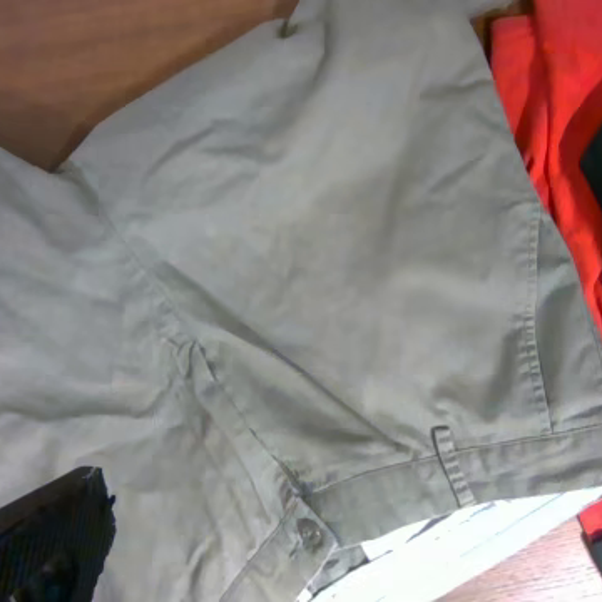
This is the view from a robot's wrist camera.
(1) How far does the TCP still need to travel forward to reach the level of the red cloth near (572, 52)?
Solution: 0.352 meters
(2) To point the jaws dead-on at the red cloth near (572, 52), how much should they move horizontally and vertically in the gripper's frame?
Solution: right 0.148 meters, up 0.071 meters
